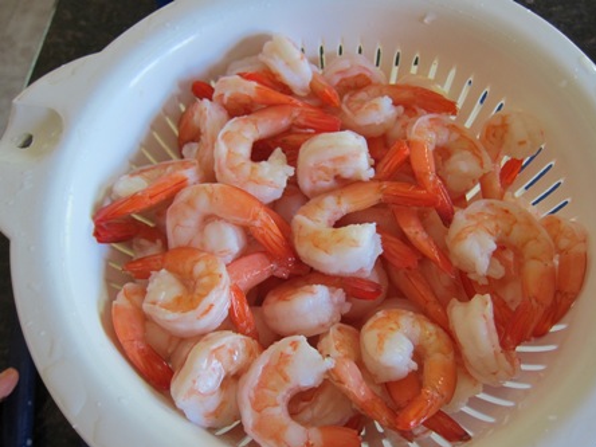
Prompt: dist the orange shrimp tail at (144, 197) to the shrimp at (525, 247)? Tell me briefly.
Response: Somewhere around 6.6 inches.

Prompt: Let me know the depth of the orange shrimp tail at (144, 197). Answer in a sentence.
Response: I'd say 18.1 inches.

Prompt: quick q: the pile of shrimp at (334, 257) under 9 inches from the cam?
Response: no

